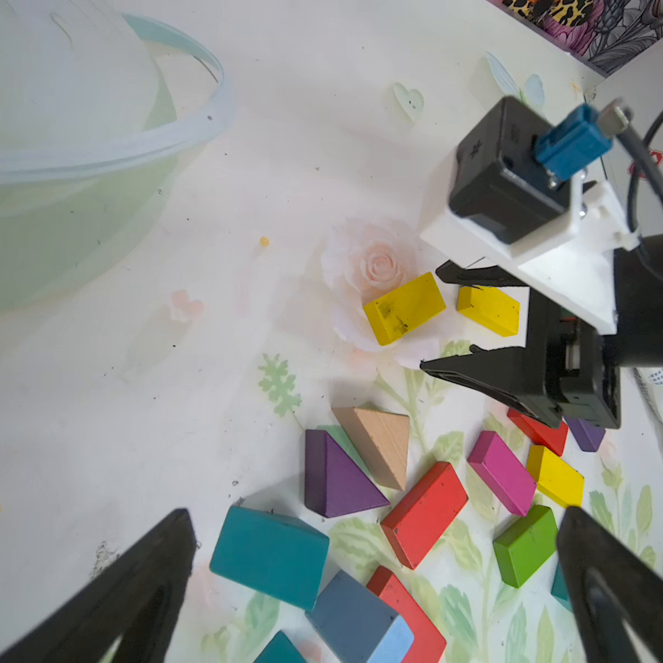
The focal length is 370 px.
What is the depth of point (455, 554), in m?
0.268
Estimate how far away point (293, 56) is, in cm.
27.5
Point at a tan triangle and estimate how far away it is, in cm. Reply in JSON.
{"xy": [379, 431], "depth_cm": 21.9}
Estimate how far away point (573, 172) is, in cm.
12.0
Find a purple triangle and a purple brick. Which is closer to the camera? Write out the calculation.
Purple triangle: at (338, 489), depth ≈ 19.9 cm
Purple brick: at (497, 466), depth ≈ 28.6 cm
Depths: 19.9 < 28.6
Closer to the camera: purple triangle
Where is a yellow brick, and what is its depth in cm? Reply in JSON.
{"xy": [405, 309], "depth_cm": 26.9}
